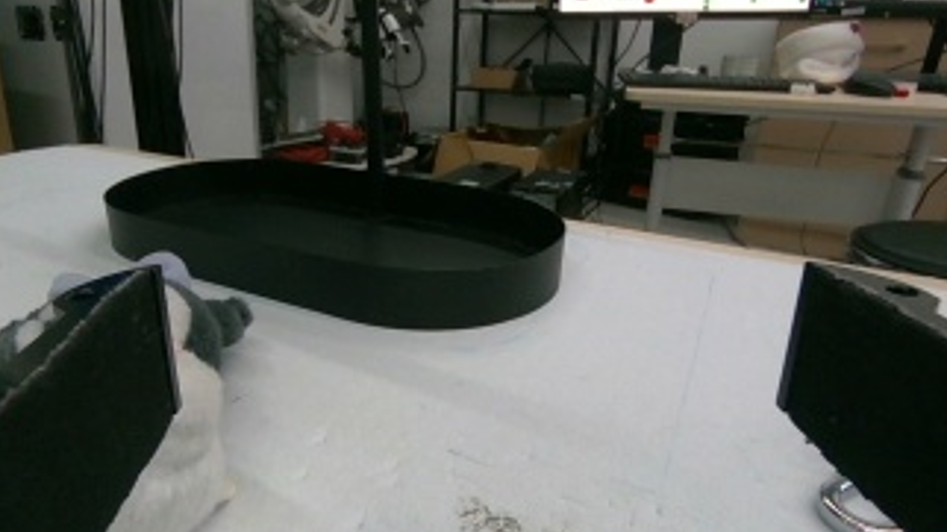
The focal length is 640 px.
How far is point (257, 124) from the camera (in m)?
2.848
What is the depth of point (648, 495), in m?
0.193
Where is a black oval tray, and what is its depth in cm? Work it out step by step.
Position in the image: (374, 248)
Edges: (107, 210), (556, 274)
Apparent span = sqrt((556 - 107)^2 + (274 - 210)^2) = 454 px
True span ≈ 25.2 cm
Distance = focal length * true span / apparent span = 640 * 25.2 / 454 = 35.5 cm
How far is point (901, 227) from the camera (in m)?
0.982
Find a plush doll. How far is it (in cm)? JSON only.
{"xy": [180, 492], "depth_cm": 15.6}
